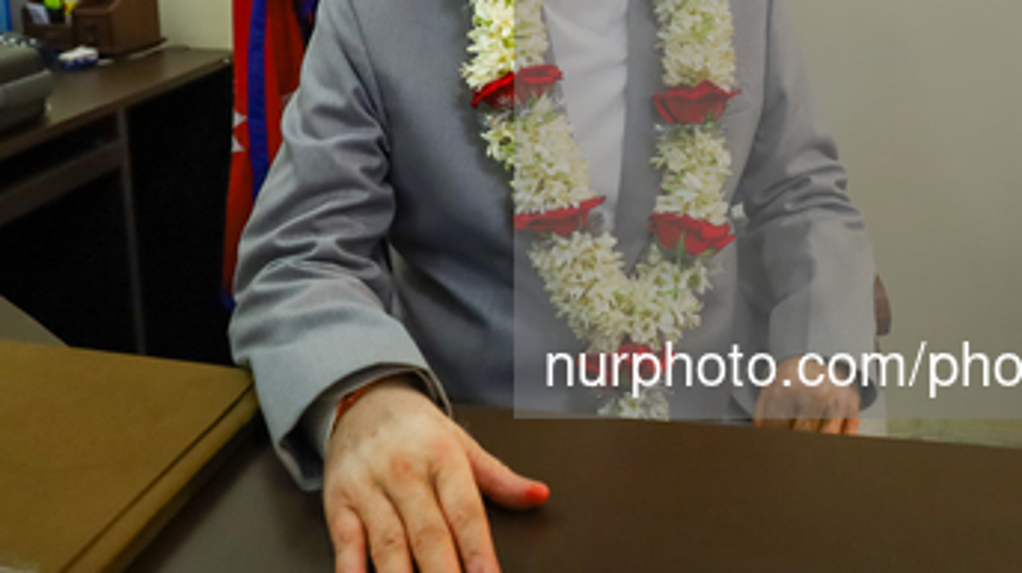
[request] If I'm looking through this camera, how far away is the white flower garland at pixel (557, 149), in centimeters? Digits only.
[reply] 83.1
